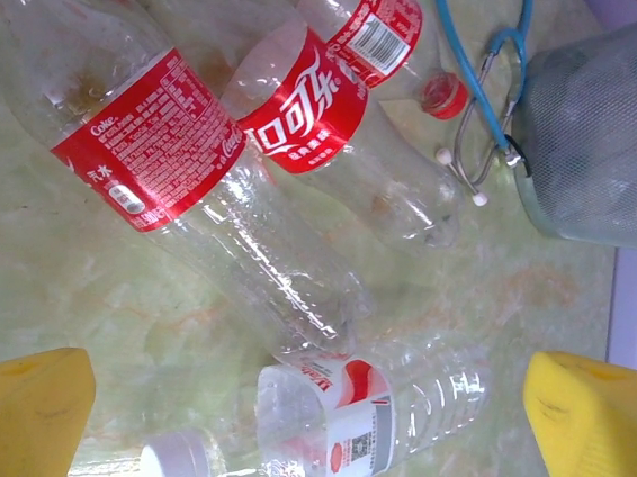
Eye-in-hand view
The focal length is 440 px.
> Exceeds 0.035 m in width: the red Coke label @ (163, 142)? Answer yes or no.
Yes
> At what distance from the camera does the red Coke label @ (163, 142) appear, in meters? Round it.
The red Coke label @ (163, 142) has a depth from the camera of 0.15 m.
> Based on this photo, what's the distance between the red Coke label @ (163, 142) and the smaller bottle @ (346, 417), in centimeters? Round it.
The direct distance between the red Coke label @ (163, 142) and the smaller bottle @ (346, 417) works out to 15 cm.
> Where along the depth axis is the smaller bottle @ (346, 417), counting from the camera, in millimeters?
In this image, the depth of the smaller bottle @ (346, 417) is roughly 212 mm.
